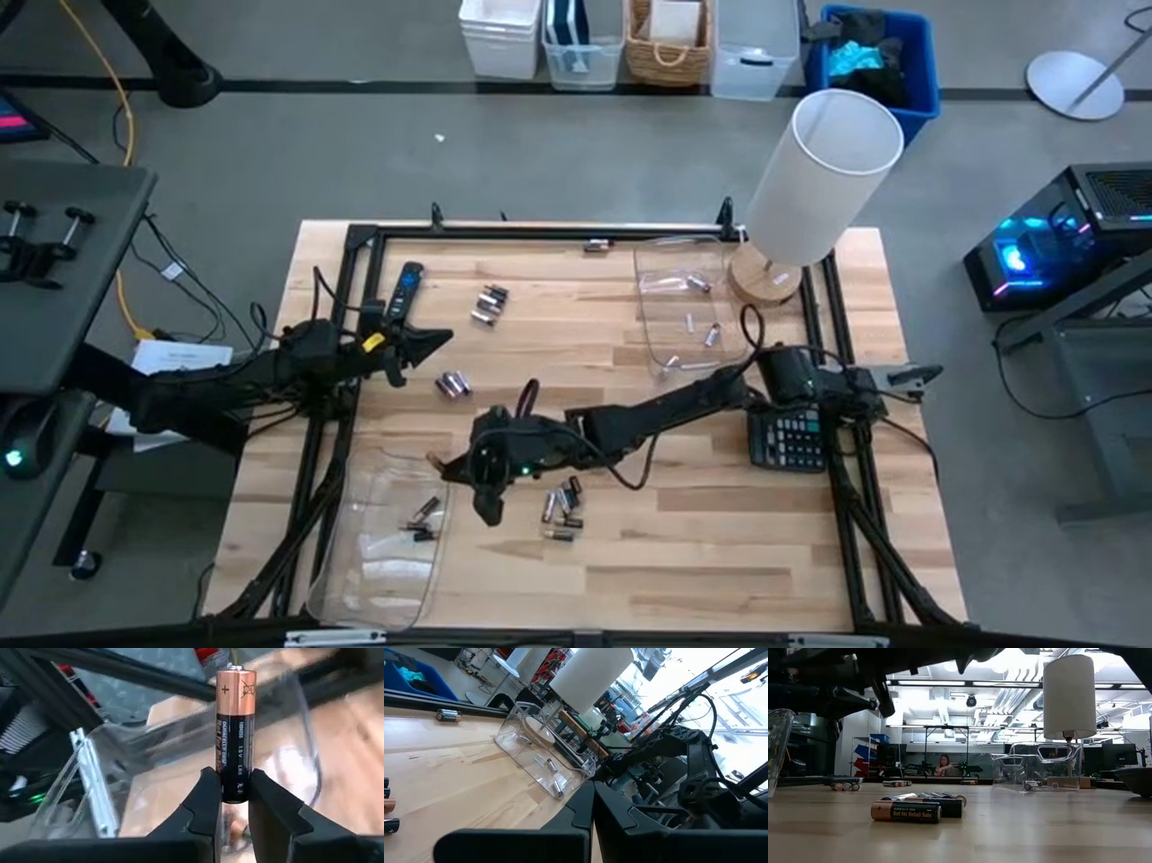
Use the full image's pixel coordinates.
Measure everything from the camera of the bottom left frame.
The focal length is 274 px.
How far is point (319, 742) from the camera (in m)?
0.304
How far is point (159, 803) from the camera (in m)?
0.349
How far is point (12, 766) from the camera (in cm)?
46.3
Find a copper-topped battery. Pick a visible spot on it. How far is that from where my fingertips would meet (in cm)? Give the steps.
Where the fingertips would meet: pixel (238, 781), depth ≈ 10.9 cm
Copper-topped battery: pixel (235, 734), depth ≈ 9.5 cm
Forward = object depth - fingertip depth = 9.5 - 10.9 = -1.4 cm
Right of the fingertips ≈ -0.2 cm
Down from the fingertips ≈ -1.9 cm
Straight-line distance = √(forward² + right² + down²) = √((-1.4)² + (-0.2)² + (-1.9)²) = 2.4 cm
